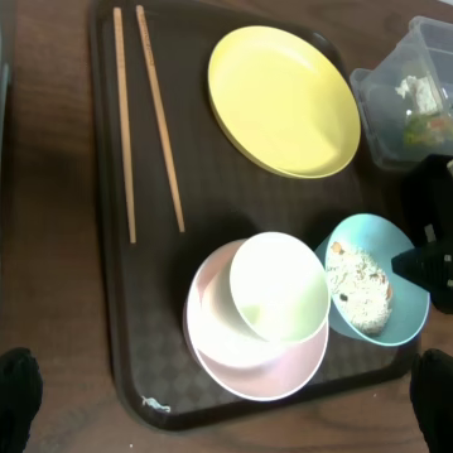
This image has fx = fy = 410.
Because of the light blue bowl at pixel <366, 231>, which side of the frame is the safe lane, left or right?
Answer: Left
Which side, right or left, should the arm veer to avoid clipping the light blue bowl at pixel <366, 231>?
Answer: Left
